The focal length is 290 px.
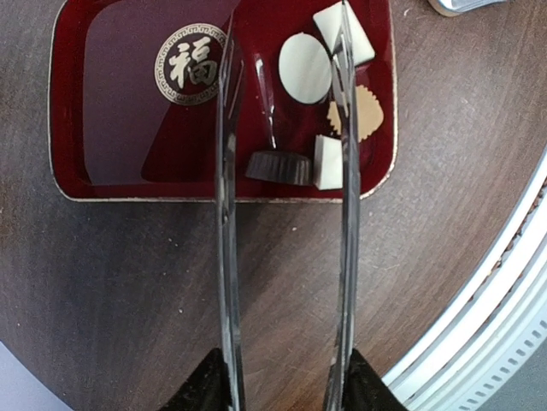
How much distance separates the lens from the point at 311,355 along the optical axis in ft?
0.66

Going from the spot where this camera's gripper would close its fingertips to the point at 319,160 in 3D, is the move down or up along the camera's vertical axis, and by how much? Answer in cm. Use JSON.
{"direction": "up", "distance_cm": 8.0}

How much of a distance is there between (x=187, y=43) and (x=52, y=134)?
12.3 centimetres

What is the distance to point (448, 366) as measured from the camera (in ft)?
0.62

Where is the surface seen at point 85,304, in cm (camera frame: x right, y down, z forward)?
(-18.8, 8.7, 22.3)

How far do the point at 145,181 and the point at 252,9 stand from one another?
133 mm

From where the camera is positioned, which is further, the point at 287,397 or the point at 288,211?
the point at 287,397

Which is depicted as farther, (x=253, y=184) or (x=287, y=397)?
(x=287, y=397)

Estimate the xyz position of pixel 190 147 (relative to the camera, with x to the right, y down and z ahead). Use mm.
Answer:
(-57, -42, 172)

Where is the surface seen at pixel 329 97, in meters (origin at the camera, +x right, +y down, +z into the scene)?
(0.026, -0.062, 0.142)

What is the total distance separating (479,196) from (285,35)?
159 mm

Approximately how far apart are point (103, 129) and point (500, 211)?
287mm

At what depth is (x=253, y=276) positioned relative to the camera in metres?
0.19

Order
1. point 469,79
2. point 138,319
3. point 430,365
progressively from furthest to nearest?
point 138,319, point 430,365, point 469,79

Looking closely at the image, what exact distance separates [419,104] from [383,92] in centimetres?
2.9

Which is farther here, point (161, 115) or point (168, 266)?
point (168, 266)

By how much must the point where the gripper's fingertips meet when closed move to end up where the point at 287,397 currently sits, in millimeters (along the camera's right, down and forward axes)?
(5, 106, 123)

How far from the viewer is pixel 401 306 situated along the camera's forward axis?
0.18 meters

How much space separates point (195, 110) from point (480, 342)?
276mm

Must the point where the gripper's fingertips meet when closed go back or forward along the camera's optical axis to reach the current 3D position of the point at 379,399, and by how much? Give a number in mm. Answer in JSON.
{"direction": "back", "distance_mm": 33}

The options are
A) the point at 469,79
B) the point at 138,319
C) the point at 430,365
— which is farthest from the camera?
the point at 138,319

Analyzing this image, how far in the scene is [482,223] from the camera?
0.16 meters

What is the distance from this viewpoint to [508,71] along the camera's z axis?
0.441 ft

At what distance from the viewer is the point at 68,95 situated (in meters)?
0.17

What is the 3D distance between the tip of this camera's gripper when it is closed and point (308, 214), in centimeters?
9.9

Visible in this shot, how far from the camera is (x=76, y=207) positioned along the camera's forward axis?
198 mm

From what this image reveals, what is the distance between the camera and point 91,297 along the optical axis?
0.718ft
